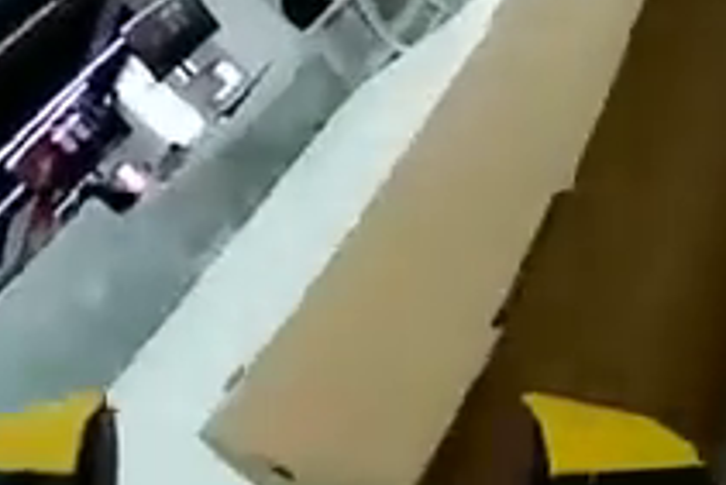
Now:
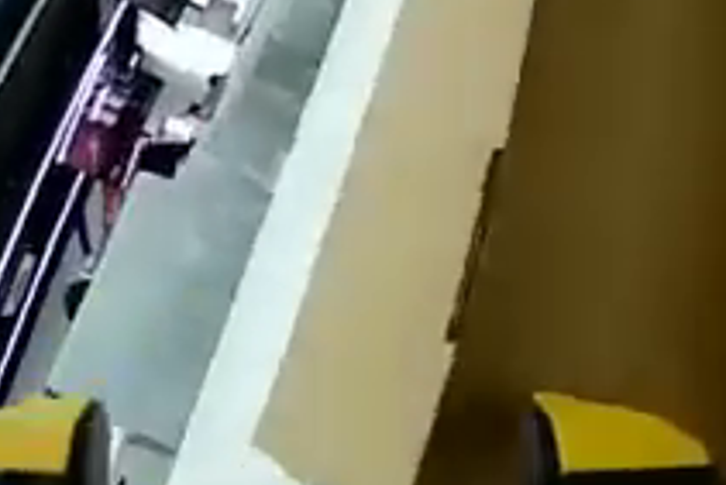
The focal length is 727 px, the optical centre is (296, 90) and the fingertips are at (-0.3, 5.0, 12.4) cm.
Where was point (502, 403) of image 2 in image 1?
[488, 420]
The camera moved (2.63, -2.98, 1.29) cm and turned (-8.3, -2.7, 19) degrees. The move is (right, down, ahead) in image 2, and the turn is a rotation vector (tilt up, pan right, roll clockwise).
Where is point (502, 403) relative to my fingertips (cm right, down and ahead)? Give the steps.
In image 1: (488, 420)
Lens distortion: significant, but it mostly cancels in the depth
Without the rotation = (488, 420) rotated by (8.3, 2.7, -19) degrees = (593, 224)
Parallax in y = 224 - 403 = -179 px
Pixels from centre = 224 - 90 = 134 px
Depth = (focal length × move down - pixels from centre × move ahead) / parallax = (727 × (-2.98) - 134 × 1.29) / (-179) = (-2166.46 - 172.86) / (-179) = -2339.32 / (-179) = 13.1 cm
Right of the camera ≈ 4.1 cm
Down from the camera ≈ 6.2 cm
Offset = (right, down, depth) - fingertips = (4.1, 6.2, 13.1) - (-0.3, 5.0, 12.4) = (4.4, 1.2, 0.7) cm
Is that point where the fingertips would close? maybe
